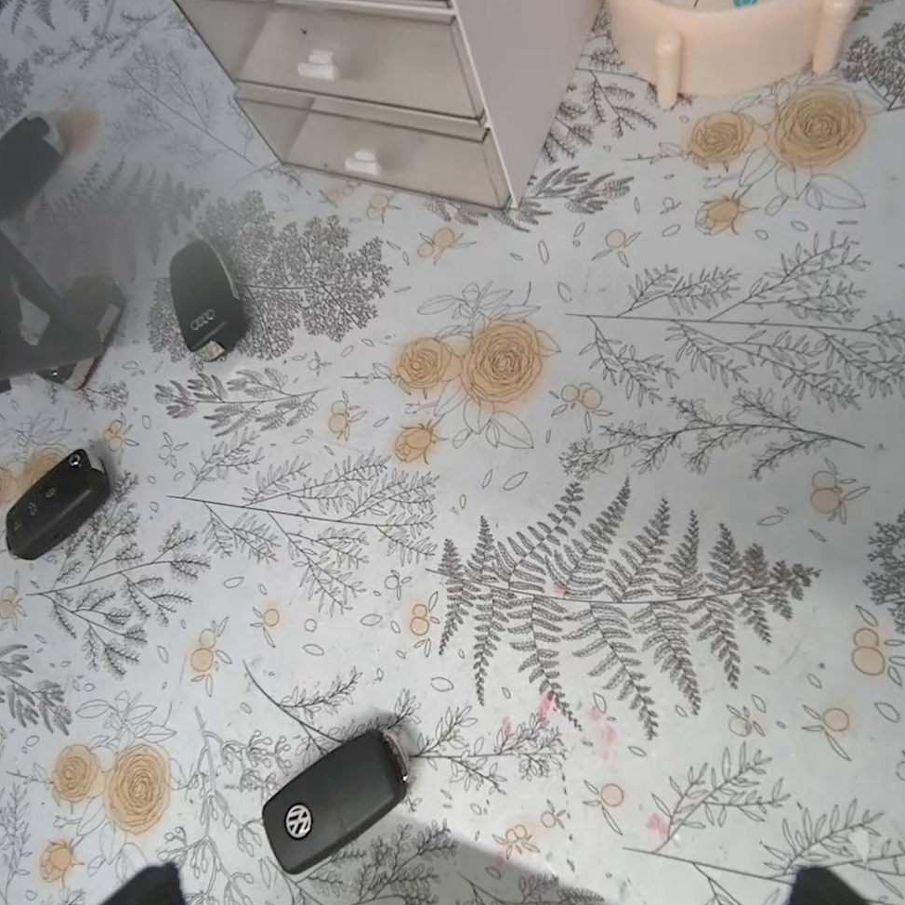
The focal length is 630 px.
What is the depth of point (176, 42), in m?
0.424
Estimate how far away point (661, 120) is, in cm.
30.8
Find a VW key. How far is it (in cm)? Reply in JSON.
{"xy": [340, 812], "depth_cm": 26.3}
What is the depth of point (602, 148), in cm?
31.4
